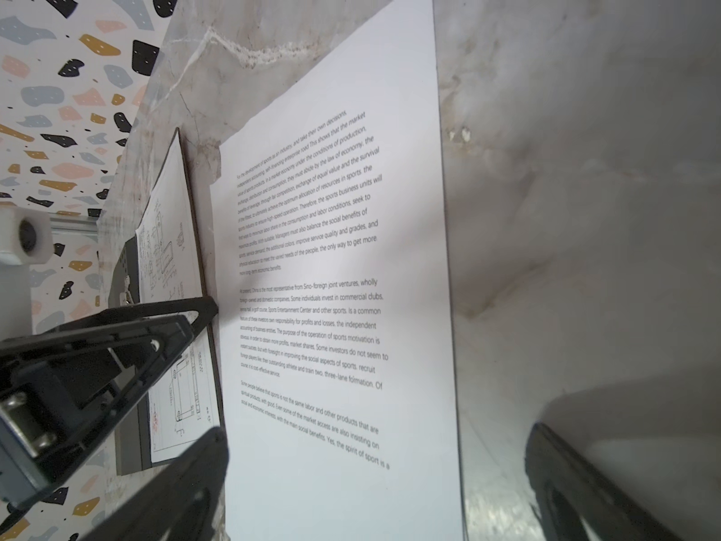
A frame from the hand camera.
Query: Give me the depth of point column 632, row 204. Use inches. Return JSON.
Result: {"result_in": 3.0}
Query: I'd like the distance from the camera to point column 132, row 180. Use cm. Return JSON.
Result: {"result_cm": 51.9}
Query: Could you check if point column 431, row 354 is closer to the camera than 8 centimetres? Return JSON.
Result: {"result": false}
